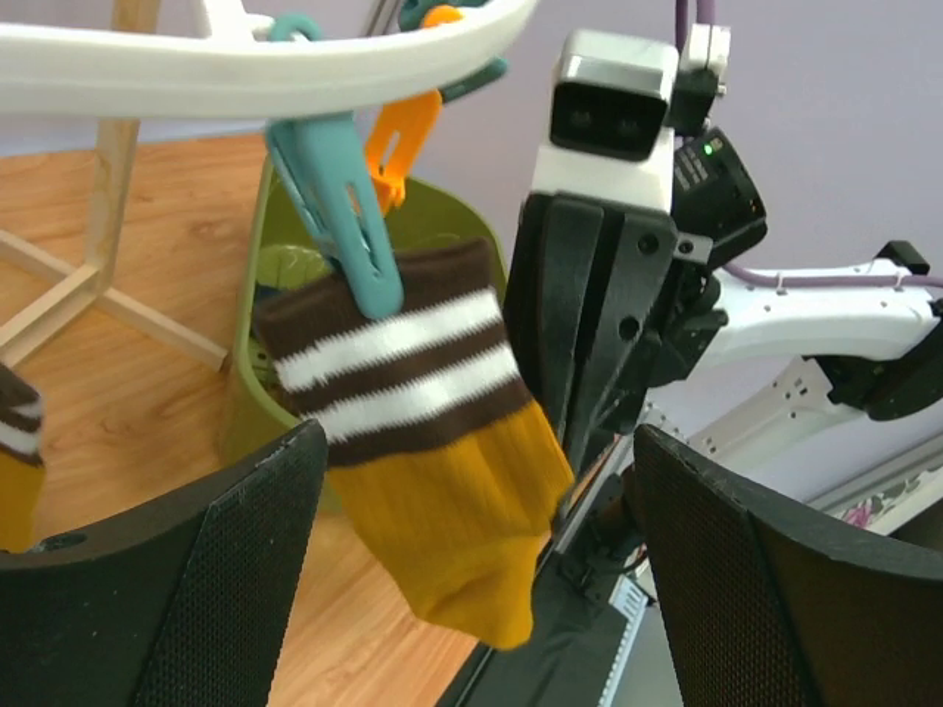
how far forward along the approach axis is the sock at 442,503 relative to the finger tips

Along the tool axis, the sock at 442,503 sits beyond the tool tip by 0.6 centimeters.

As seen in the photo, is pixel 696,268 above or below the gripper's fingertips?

Pixel 696,268 appears above the gripper's fingertips in the photo.

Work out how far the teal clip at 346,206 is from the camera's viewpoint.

The teal clip at 346,206 has a depth from the camera of 14.5 centimeters.

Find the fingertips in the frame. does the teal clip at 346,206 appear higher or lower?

The teal clip at 346,206 is higher in the frame.

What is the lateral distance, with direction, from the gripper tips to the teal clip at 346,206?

Measured left/right from the fingertips, the teal clip at 346,206 sits 3.3 centimeters left.

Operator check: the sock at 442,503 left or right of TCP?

To bring the tool in line with the sock at 442,503, nudge it left.

